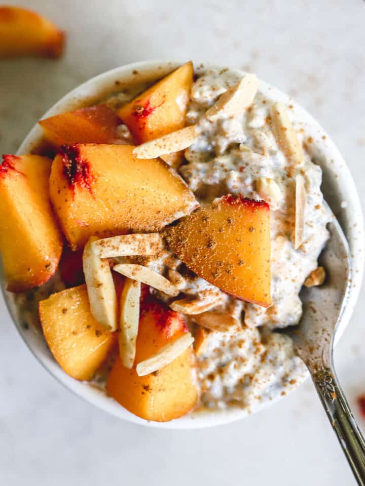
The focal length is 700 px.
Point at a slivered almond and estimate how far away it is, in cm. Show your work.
Location: (100, 287)
Endpoints: (89, 237), (110, 329)
Size in pixels = √((110 − 89)² + (329 − 237)²) = 94 px
Physical size ≈ 2.7 cm
Depth = focal length × physical size ÷ size in pixels = 700 × 2.7 ÷ 94 = 20.1 cm
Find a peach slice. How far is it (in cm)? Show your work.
Location: (113, 192)
Endpoints: (50, 187), (195, 200)
Size in pixels = √((195 − 50)² + (200 − 187)²) = 146 px
Physical size ≈ 4.0 cm
Depth = focal length × physical size ÷ size in pixels = 700 × 4.0 ÷ 146 = 19.2 cm
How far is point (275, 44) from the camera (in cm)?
24.9
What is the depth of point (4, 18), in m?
0.238
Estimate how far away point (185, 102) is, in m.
0.207
